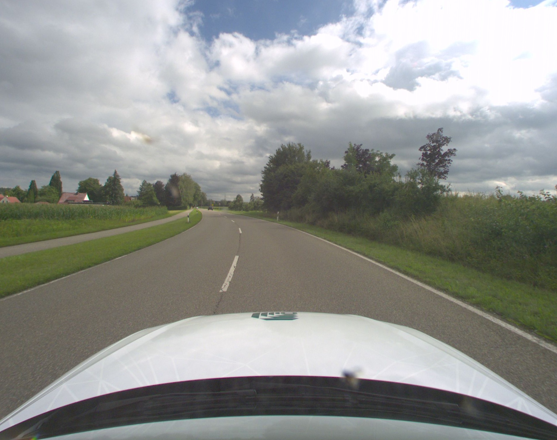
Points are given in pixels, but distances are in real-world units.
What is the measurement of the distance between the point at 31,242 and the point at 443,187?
19.4 metres

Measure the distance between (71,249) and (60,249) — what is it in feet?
1.58

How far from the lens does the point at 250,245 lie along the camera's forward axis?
11.5 meters

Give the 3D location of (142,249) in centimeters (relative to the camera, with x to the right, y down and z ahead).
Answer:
(-527, 113, 1076)

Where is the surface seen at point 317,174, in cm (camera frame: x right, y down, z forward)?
(399, -469, 2876)

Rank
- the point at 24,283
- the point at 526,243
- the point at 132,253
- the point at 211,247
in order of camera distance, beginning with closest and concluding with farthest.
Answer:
the point at 24,283 → the point at 526,243 → the point at 132,253 → the point at 211,247

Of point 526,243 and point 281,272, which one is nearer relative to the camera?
point 281,272

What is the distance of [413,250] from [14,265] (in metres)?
12.4

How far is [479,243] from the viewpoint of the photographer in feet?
26.3

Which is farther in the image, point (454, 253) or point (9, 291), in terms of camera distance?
point (454, 253)

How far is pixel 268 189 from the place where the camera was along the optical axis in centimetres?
4291

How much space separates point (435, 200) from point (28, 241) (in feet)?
62.7

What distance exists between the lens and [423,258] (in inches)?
335

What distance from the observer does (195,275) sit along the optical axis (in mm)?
6513

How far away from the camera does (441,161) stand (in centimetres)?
1969

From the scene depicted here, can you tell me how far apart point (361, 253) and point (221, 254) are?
14.9ft

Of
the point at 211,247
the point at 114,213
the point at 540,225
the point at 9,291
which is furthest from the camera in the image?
the point at 114,213

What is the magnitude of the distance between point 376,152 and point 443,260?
33084 mm

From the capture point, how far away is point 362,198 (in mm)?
19272

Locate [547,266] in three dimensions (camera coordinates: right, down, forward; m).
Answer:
(5.64, 0.95, 6.09)

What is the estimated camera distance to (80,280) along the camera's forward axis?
6.23m

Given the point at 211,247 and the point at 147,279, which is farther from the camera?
the point at 211,247

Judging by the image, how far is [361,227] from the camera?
1457 centimetres
